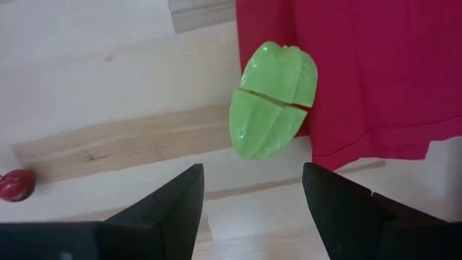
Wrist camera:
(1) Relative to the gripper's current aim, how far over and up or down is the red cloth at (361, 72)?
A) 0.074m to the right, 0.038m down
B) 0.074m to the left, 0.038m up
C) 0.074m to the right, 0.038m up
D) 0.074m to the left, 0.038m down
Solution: C
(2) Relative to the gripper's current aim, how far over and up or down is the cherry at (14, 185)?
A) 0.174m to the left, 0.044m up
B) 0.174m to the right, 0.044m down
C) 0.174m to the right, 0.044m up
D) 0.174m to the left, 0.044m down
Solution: D
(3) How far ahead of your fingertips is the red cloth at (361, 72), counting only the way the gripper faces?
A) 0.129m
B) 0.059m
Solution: B
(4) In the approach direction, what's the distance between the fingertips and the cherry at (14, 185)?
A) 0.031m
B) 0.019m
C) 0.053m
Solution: C
